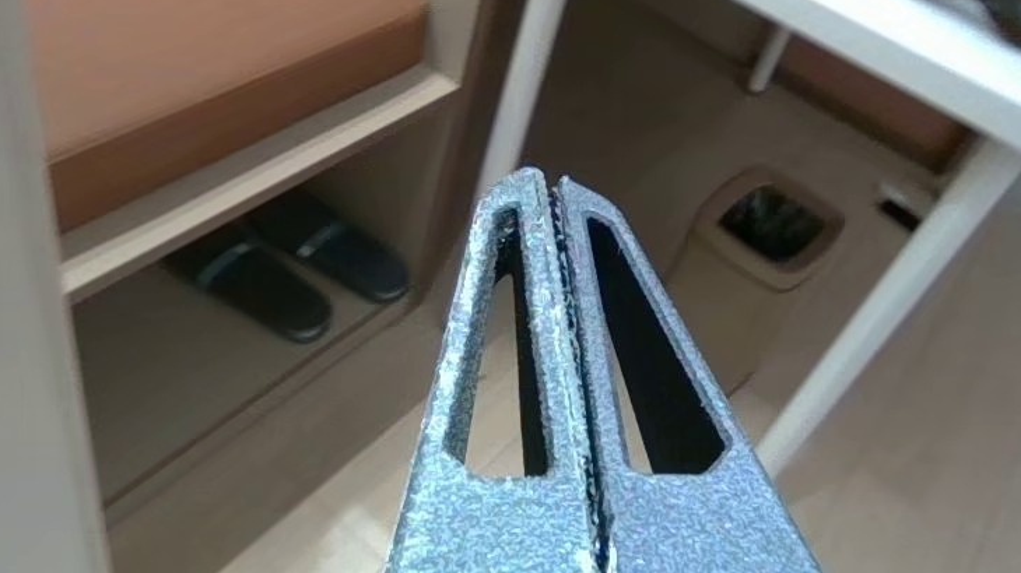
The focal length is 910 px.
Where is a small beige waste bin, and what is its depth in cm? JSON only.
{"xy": [765, 228], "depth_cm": 129.2}
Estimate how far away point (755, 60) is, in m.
2.03
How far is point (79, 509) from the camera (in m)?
0.42
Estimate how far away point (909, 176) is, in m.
1.94
